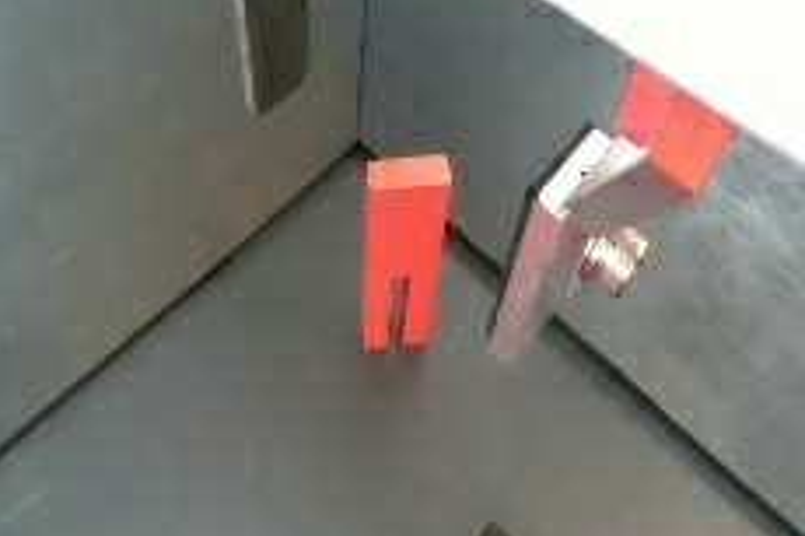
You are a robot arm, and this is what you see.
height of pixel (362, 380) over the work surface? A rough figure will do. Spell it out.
zero centimetres

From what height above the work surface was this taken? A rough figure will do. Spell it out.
twenty-eight centimetres

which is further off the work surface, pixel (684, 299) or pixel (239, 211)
pixel (684, 299)

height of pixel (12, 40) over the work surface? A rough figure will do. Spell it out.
eleven centimetres

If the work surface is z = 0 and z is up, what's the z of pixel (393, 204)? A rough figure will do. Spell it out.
nine centimetres

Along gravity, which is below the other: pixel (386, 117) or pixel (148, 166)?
pixel (386, 117)

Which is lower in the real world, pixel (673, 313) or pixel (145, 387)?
pixel (145, 387)

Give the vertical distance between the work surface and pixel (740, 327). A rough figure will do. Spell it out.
four centimetres

